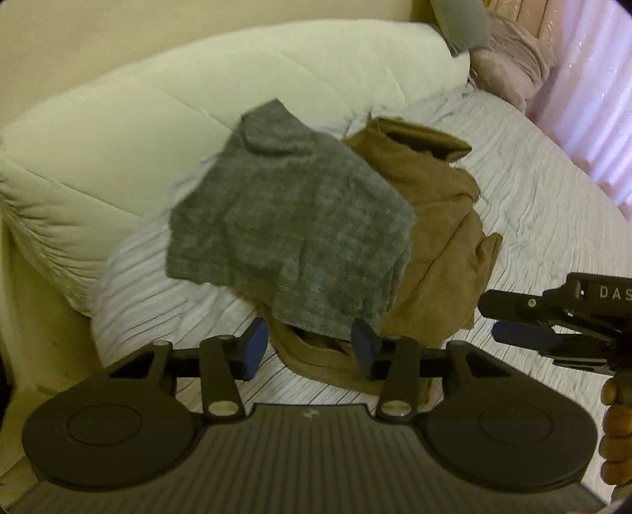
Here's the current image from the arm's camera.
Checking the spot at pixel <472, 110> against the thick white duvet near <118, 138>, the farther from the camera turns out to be the spot at pixel <472, 110>.
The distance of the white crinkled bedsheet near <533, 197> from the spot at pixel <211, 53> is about 0.802 meters.
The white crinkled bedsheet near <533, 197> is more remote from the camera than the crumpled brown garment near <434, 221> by 0.287 meters.
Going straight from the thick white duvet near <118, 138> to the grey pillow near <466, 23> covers 1.152 meters.
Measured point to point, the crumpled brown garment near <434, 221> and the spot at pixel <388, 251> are 0.124 meters apart.
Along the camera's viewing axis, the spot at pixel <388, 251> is 0.239 meters out.
